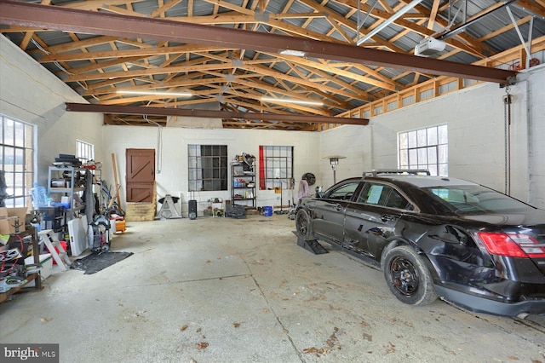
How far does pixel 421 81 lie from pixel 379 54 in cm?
340

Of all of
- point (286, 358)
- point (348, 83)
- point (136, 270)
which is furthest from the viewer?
point (348, 83)

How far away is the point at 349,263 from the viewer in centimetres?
399

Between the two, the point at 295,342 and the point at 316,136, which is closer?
the point at 295,342

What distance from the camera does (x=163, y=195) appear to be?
923 centimetres

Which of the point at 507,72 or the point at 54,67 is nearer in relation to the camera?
the point at 507,72

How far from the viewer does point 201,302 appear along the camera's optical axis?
2799 mm

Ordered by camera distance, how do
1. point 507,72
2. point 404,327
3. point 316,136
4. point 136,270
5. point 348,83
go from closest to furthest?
1. point 404,327
2. point 136,270
3. point 507,72
4. point 348,83
5. point 316,136

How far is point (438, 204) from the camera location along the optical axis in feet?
8.65

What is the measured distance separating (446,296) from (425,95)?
226 inches

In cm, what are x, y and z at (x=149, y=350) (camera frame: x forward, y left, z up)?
(202, 92, -126)

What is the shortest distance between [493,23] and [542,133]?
1984mm

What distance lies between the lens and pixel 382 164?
25.5 ft

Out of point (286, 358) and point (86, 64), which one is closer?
point (286, 358)

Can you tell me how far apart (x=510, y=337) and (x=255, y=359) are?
205 cm

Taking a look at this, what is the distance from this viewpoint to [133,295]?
2.97 metres

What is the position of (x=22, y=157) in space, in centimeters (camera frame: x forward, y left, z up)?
(484, 447, 43)

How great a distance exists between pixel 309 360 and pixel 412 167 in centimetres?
621

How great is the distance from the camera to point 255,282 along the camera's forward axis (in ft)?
10.9

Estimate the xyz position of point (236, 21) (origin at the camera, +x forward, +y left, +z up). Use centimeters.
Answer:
(496, 66, 293)

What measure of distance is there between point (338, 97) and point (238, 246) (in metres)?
6.34

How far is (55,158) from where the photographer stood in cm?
567

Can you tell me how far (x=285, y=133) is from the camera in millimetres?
10453
